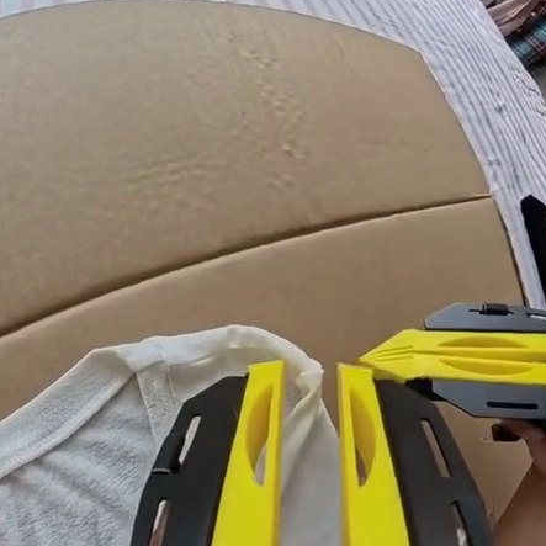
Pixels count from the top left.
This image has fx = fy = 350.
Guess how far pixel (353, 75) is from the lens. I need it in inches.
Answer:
About 17 in.
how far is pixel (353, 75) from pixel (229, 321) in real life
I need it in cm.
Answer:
I get 36 cm.
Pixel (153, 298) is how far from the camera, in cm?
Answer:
The camera is 24 cm from pixel (153, 298).
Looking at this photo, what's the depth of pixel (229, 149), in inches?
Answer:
The depth is 12 in.
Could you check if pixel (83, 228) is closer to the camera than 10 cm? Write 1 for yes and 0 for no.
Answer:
0
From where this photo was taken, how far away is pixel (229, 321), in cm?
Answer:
Looks like 26 cm.
